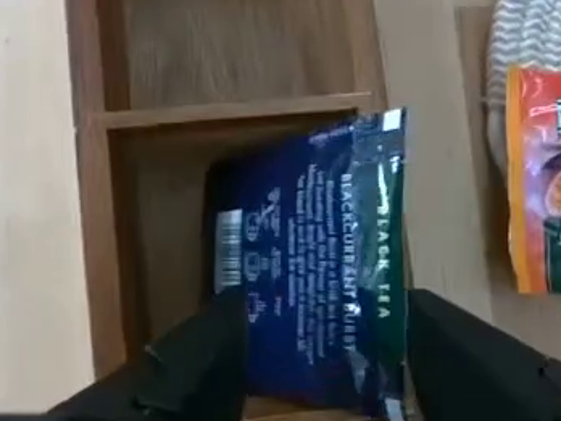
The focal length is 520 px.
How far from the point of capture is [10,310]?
0.547 feet

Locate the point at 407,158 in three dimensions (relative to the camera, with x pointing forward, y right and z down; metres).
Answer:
(0.182, 0.044, -0.018)

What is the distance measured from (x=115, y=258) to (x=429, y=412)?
78 mm

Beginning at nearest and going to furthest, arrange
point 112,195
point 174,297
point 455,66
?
point 112,195
point 174,297
point 455,66

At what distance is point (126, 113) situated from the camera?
0.128m

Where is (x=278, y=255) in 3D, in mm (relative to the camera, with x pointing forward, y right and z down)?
(135, -1, 12)

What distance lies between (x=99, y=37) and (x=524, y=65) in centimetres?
14.0

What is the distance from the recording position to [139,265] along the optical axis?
16.0 centimetres

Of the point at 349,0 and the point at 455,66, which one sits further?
the point at 455,66

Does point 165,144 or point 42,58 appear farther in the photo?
point 42,58

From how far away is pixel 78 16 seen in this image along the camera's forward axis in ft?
0.429

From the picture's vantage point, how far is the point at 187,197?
0.550 ft

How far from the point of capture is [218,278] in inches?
6.02

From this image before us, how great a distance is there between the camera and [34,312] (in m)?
0.167

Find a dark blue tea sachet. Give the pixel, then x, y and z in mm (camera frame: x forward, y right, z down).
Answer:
(311, 270), at (127, 8, 15)

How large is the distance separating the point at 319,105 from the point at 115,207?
0.057 metres

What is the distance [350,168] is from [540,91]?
95mm

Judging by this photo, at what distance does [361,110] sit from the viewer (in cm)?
13.3
